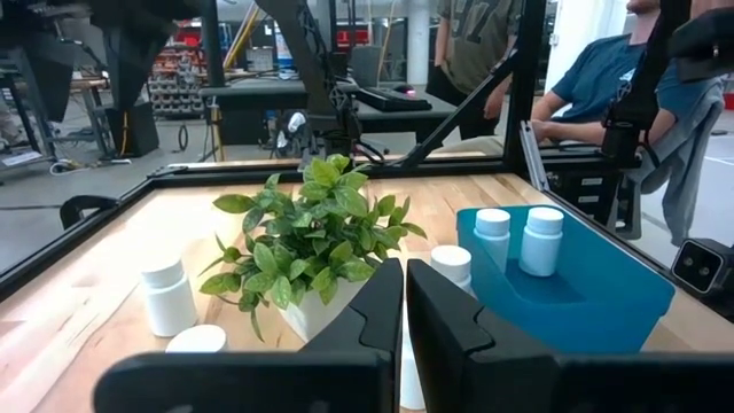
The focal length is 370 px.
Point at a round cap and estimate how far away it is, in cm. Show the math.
Position in the image: (202, 339)
Edges: (172, 339), (226, 339)
Span in the image = 226 - 172 = 54 px
Real span ≈ 3.4 cm
Distance from the camera = focal length · real span / span in the image = 370 · 3.4 / 54 = 23.3 cm
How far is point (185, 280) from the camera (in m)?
0.341
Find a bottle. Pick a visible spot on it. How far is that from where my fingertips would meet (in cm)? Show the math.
Where the fingertips would meet: pixel (404, 275), depth ≈ 11.0 cm
Bottle: pixel (544, 228), depth ≈ 41.0 cm
Forward = object depth - fingertip depth = 41.0 - 11.0 = 30.0 cm
Right of the fingertips ≈ 18.3 cm
Down from the fingertips ≈ 0.2 cm
Straight-line distance = √(forward² + right² + down²) = √(30.0² + 18.3² + 0.2²) = 35.1 cm
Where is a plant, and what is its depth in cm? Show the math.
Position in the image: (327, 240)
Edges: (201, 288), (367, 201)
Span in the image = √((367 - 201)² + (288 - 201)²) = 187 px
Real span ≈ 13.7 cm
Distance from the camera = focal length · real span / span in the image = 370 · 13.7 / 187 = 27.1 cm
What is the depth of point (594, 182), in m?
0.837
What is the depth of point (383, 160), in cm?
80.6
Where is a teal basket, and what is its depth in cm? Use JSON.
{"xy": [590, 310], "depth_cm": 27.9}
